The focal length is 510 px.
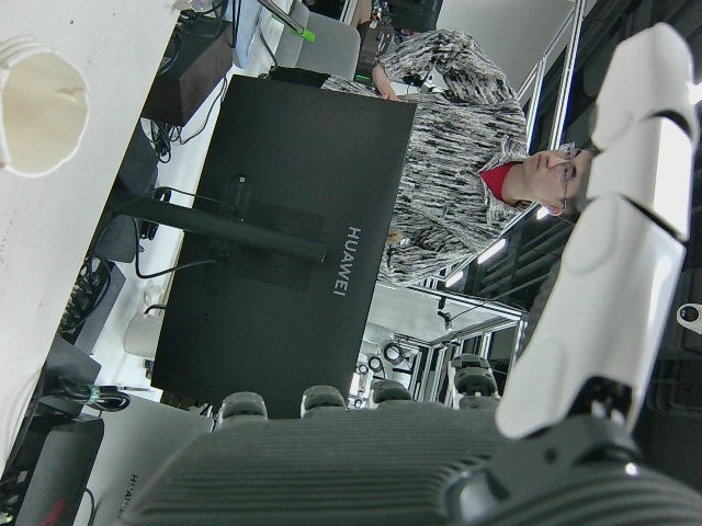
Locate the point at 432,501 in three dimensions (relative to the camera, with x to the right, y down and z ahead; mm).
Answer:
(13, 39, 85)

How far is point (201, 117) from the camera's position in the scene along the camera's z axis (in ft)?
3.296

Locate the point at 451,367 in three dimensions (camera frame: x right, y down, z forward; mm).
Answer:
(38, 39, 197)

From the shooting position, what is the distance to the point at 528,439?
84 millimetres

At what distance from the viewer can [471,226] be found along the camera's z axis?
149.4cm

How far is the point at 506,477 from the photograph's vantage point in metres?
0.082

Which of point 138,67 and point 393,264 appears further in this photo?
point 393,264

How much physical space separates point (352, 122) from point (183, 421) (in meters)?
0.571

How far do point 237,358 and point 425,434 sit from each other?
0.722m

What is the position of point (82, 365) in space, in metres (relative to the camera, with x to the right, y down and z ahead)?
(-0.384, 0.141, 0.723)

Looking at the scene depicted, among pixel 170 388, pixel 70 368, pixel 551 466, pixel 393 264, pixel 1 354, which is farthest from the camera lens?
pixel 393 264

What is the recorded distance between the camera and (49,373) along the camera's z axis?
63.8 cm

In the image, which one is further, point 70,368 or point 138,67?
point 70,368

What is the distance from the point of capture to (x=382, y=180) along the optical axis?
779 millimetres

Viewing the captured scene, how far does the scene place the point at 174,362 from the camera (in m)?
0.807

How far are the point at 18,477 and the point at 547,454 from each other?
0.725 metres

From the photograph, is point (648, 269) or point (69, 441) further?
point (69, 441)

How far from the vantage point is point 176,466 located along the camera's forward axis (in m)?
0.099

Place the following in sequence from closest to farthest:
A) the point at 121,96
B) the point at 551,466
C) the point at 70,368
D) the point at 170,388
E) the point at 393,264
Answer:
1. the point at 551,466
2. the point at 121,96
3. the point at 70,368
4. the point at 170,388
5. the point at 393,264

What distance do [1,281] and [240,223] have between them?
1.008 ft

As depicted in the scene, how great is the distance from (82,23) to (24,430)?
440 mm

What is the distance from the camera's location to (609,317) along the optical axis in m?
0.082

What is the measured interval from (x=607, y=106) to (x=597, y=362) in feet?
0.186
